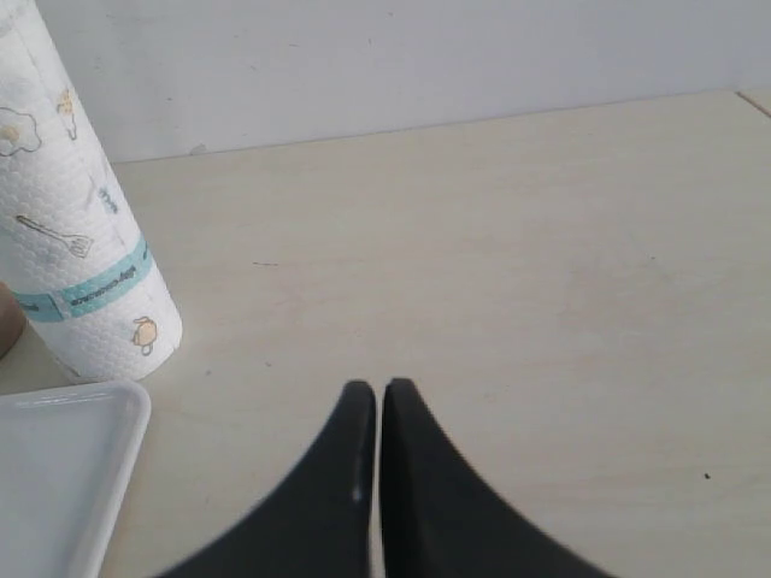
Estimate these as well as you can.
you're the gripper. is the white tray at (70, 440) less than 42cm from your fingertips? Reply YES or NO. YES
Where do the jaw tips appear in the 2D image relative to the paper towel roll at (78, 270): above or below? below
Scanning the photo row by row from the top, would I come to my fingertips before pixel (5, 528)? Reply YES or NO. YES
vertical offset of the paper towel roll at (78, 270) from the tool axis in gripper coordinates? 5.1cm down
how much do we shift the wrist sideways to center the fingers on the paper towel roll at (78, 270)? 17.1cm left
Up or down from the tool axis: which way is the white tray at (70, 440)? down
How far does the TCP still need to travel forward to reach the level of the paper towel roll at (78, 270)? 22.0cm
